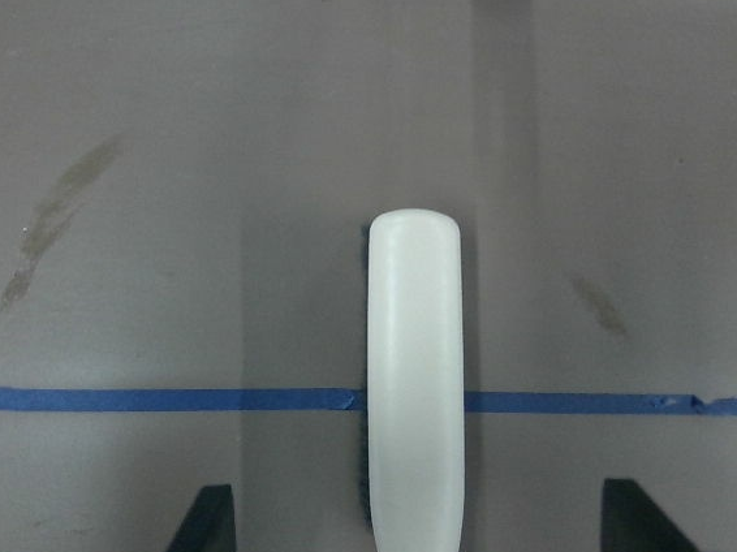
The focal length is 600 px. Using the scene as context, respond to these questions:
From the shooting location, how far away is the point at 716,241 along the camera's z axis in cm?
31.6

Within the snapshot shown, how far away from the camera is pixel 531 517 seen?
28.8cm

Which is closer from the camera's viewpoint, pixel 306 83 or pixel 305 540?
pixel 305 540

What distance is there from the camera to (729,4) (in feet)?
1.10

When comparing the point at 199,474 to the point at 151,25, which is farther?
the point at 151,25

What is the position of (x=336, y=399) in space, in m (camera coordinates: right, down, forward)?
(-0.015, 0.059, 0.287)

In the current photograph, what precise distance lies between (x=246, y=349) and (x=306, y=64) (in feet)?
0.48

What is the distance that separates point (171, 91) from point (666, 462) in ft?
1.00

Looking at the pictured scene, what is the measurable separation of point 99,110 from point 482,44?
19.6cm

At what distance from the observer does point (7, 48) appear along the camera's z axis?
0.29m

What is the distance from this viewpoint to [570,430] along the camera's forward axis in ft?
0.97

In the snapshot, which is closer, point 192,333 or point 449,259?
point 449,259

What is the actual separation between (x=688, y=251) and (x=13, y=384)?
336 millimetres

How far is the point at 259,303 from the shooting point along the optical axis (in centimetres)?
28.9

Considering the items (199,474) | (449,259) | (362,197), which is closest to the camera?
(449,259)

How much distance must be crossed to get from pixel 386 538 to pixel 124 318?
155mm

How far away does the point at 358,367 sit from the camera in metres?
0.29

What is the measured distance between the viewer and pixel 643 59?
1.069 feet

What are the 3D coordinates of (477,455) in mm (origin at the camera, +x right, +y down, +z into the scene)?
(52, 86, 290)

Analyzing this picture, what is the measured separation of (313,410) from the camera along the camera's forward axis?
28.5cm

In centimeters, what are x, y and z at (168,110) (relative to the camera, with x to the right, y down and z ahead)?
(-9.8, -8.2, 29.8)

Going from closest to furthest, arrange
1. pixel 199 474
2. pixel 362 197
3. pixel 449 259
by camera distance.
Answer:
pixel 449 259 → pixel 199 474 → pixel 362 197

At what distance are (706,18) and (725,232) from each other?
0.392 feet
